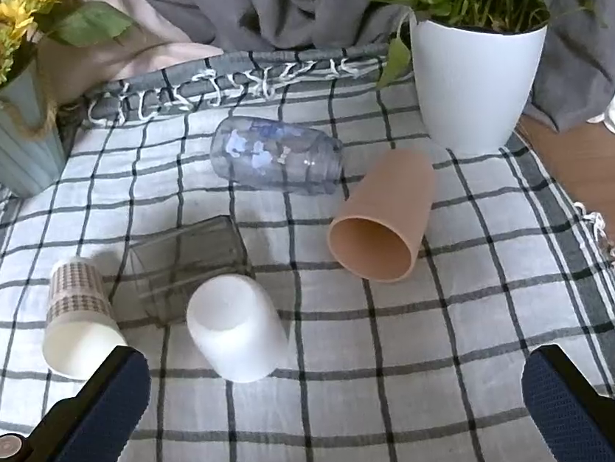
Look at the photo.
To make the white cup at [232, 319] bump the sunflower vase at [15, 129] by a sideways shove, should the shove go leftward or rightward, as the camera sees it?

leftward

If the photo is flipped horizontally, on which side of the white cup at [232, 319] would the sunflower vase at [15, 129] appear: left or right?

right

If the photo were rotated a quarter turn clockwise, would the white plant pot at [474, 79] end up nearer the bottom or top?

bottom

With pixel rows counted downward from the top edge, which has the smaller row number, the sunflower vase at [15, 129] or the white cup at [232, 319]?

the sunflower vase

